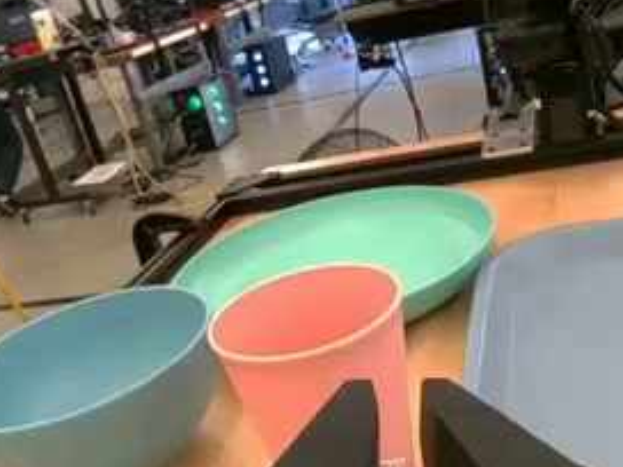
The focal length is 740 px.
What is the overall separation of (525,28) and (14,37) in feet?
13.305

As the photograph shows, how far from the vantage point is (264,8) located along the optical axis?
199.08 inches

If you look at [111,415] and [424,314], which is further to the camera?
[424,314]

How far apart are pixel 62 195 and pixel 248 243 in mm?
3906

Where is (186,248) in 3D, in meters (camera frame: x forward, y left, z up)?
(0.732, 0.123, -0.015)

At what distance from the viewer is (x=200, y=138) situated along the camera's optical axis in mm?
4739

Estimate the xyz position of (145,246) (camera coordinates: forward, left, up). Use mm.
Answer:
(756, 168, -14)

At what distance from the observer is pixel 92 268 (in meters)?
3.296

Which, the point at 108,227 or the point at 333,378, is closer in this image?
the point at 333,378

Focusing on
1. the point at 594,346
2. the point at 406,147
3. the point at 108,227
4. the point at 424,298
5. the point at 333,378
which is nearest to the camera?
the point at 333,378

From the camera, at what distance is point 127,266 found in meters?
3.215

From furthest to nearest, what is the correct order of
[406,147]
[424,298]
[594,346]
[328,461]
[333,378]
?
1. [406,147]
2. [424,298]
3. [594,346]
4. [333,378]
5. [328,461]

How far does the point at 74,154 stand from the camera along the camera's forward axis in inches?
177.30

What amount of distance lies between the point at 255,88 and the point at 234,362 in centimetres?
511.5

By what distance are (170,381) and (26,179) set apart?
4.467 m

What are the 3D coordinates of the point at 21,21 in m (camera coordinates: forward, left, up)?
(4.154, 1.595, 1.161)

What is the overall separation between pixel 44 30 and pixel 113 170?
831mm

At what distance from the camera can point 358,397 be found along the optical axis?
0.325ft

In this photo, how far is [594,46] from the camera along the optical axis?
2.174 feet

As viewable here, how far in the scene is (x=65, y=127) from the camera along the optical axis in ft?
14.680

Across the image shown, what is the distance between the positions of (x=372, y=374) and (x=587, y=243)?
0.938 ft

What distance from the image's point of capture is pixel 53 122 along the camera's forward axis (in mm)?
4428

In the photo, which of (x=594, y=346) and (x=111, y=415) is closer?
(x=111, y=415)
